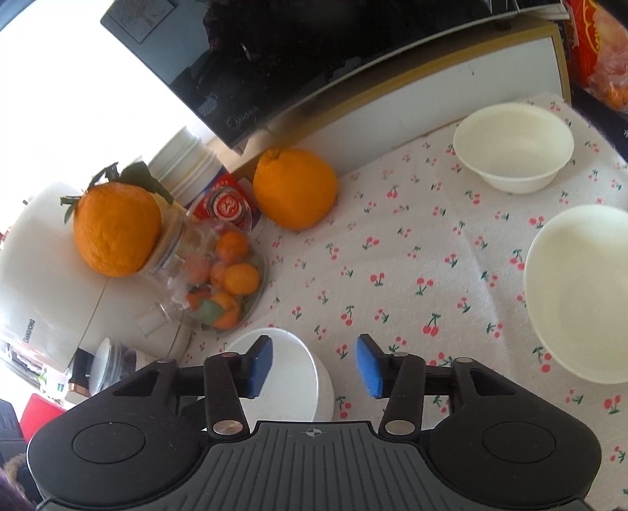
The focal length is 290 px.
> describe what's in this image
A black gripper with blue fingertip pads faces a cherry-print cloth with white bowls, oranges and a clear container of small orange fruit, next to a dark glossy appliance.
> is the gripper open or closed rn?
It's open, with a clear gap between the two blue-tipped fingers.
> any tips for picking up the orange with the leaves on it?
Grip it gently around the middle of the fruit and keep the fingers off the leaves so they don't tear.
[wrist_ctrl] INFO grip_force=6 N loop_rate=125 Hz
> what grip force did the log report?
The log reported a grip force of 6 N.
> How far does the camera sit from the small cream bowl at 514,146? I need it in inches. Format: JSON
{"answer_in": 9.0}
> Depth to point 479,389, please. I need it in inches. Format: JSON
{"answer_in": 2.9}
